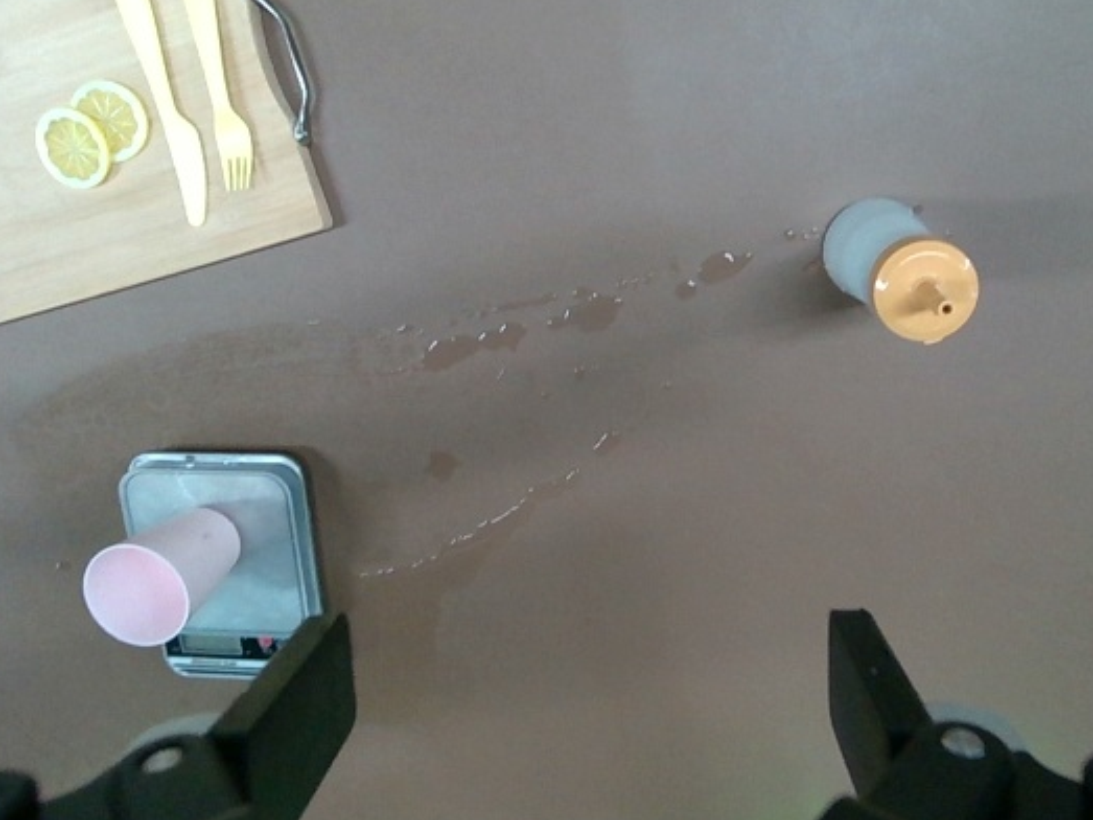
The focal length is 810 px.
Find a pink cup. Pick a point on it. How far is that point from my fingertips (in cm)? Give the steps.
Where the fingertips would meet: at (593, 622), depth ≈ 16.4 cm
Pink cup: at (151, 580), depth ≈ 54.6 cm
Ahead = object depth - fingertip depth = 54.6 - 16.4 = 38.2 cm
Right of the fingertips ≈ -32.7 cm
Down from the fingertips ≈ 11.3 cm
Total distance = √(ahead² + right² + down²) = √(38.2² + (-32.7)² + 11.3²) = 51.5 cm
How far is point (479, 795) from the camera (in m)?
0.716
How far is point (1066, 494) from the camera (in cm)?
59.7
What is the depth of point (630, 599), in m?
0.654
